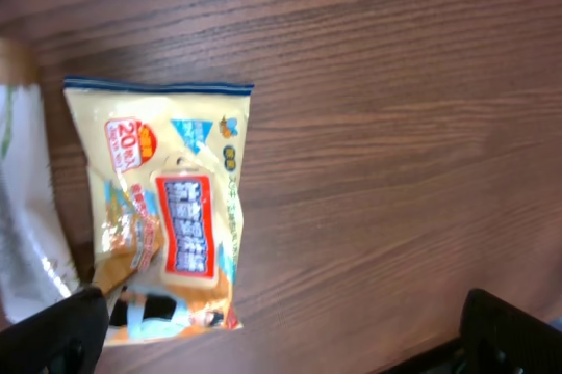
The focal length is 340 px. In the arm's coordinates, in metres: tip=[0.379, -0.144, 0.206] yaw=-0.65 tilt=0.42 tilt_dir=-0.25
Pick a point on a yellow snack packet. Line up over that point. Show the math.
Yellow snack packet: at (165, 208)
Where the gripper would land: (186, 167)
Error right in the picture: about -0.017 m
Error up in the picture: about -0.033 m
Picture right, in the arm's axes = (cos(yaw), sin(yaw)) = (cos(-0.65), sin(-0.65)) = (0.796, -0.605)
Picture up, in the arm's axes = (-sin(yaw), cos(yaw)) = (0.605, 0.796)
Move = error right * picture right + error up * picture up = -0.017 * (0.796, -0.605) + (-0.033) * (0.605, 0.796) = (-0.033, -0.016) m
New position = tip + move = (0.379, -0.144) + (-0.033, -0.016) = (0.346, -0.160) m
Distance to move = sqrt((-0.033)^2 + (-0.016)^2) = 0.037 m
Lined up to begin with (within 0.02 m)? 0.037 >= 0.02, so no
